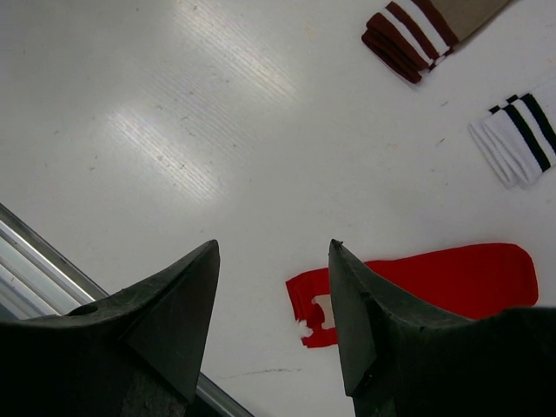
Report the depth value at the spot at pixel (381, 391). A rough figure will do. about 72mm
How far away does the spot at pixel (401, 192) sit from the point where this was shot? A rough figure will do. about 351mm
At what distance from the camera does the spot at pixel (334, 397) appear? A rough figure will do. about 389mm
